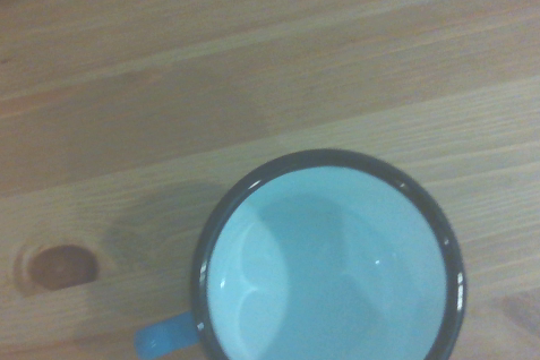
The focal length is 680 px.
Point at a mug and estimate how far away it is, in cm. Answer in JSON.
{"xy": [331, 288], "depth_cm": 30.2}
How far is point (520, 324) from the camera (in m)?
0.299
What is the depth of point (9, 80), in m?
0.327
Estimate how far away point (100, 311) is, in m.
0.306
